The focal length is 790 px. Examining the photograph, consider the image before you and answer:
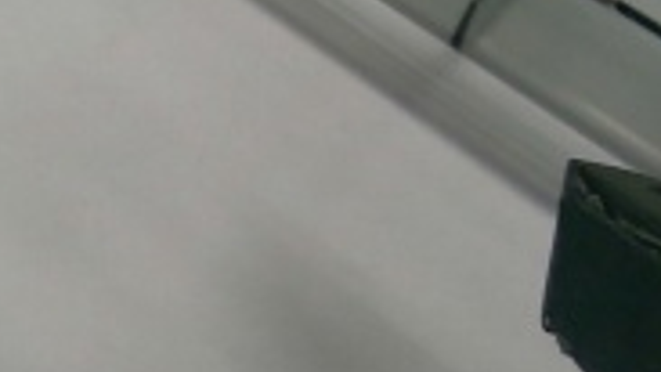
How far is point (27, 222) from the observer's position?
0.504ft

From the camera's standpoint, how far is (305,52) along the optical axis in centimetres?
17.6

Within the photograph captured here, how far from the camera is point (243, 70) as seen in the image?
0.173 m

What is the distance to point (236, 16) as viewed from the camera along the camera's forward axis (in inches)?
6.98

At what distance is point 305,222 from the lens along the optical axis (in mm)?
161

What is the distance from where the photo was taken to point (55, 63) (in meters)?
0.168

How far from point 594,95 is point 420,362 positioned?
2.36 inches

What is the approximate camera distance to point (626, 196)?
0.089 m

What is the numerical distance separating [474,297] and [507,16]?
0.054 m

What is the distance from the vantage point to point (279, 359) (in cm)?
15.1

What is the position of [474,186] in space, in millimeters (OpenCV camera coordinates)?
(28, 0, 169)

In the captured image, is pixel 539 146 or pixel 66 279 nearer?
pixel 66 279

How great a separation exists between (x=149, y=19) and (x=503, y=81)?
7.8 centimetres

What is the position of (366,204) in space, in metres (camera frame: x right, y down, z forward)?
(0.007, 0.004, 0.164)

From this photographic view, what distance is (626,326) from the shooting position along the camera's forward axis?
0.285ft

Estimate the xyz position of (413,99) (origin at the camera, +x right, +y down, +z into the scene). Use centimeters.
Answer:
(1.7, -1.9, 17.4)

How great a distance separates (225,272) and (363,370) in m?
0.032

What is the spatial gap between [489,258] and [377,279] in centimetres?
2.3
